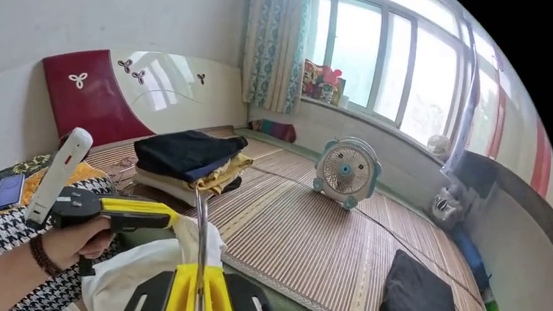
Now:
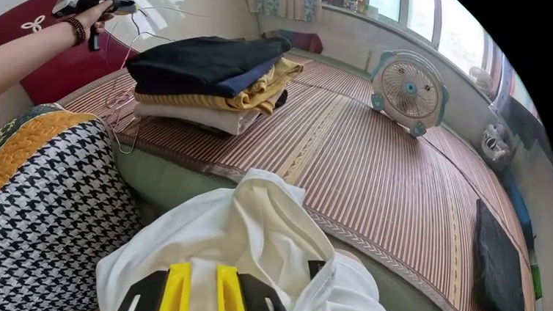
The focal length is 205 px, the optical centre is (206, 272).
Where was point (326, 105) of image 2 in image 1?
[271, 188]
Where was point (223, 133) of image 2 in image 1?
[186, 204]
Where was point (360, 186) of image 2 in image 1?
[275, 244]
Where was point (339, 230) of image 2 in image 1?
[249, 270]
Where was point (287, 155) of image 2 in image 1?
[225, 223]
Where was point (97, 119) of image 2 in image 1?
[106, 177]
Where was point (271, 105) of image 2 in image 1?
[220, 189]
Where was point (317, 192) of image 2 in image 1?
[239, 246]
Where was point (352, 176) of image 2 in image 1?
[270, 237]
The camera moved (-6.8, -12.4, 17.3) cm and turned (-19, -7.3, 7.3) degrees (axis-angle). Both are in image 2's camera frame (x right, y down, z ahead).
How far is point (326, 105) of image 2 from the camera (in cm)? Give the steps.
Match in image 1: (271, 188)
Lens distortion: too large to triangulate
Depth by eye ≈ 47.7 cm
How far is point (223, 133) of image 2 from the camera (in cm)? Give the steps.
Match in image 1: (186, 204)
Lens distortion: too large to triangulate
Depth by eye ≈ 43.5 cm
